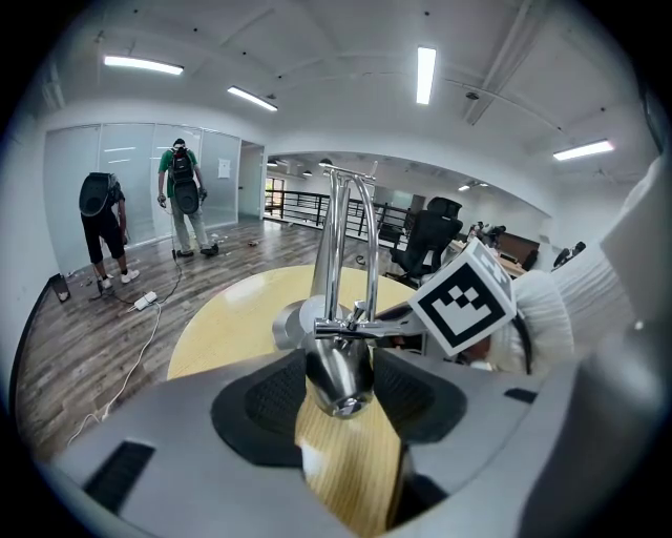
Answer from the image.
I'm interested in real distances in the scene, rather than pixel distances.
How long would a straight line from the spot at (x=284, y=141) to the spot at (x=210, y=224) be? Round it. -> 316 cm
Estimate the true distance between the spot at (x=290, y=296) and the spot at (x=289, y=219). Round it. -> 520 cm
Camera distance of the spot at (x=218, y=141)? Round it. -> 273 cm
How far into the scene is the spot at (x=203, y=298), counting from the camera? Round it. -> 123 cm
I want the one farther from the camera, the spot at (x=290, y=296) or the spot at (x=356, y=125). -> The spot at (x=356, y=125)
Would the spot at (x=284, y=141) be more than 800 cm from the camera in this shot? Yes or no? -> No
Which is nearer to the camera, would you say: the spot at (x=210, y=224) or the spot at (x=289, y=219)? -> The spot at (x=210, y=224)
